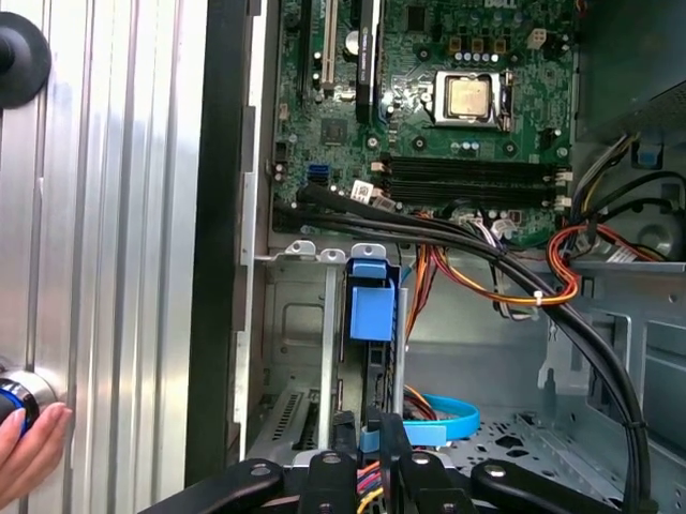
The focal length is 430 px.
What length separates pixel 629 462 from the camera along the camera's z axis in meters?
0.231

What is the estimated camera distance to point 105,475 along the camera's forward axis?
0.378 m

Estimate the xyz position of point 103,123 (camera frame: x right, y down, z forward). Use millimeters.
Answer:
(-213, -123, 374)

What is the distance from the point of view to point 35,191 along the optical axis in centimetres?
37.6

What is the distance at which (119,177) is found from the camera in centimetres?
37.3

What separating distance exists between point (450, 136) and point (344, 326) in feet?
0.693

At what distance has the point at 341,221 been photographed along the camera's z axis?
28.6 cm

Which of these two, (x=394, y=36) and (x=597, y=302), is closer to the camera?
(x=597, y=302)

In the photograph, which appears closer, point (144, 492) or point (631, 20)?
point (631, 20)

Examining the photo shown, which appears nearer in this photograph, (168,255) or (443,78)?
(443,78)

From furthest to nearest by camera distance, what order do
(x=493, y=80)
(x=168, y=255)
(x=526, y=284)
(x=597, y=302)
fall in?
(x=168, y=255)
(x=493, y=80)
(x=597, y=302)
(x=526, y=284)

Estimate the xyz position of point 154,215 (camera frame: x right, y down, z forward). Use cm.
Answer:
(-16.7, -4.1, 37.3)

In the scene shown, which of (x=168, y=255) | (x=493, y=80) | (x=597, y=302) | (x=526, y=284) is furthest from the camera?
(x=168, y=255)

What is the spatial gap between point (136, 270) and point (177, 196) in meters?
0.075

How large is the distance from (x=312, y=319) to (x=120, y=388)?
183mm

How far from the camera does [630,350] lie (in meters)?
0.261

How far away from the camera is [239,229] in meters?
0.200

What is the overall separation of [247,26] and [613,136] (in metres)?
0.300

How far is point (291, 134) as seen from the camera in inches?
13.83

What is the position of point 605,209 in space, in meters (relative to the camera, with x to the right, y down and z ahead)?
(0.214, -0.043, 0.343)

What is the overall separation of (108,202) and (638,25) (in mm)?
431

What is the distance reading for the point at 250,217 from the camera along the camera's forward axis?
0.203m

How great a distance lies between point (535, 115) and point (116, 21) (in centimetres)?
37.5
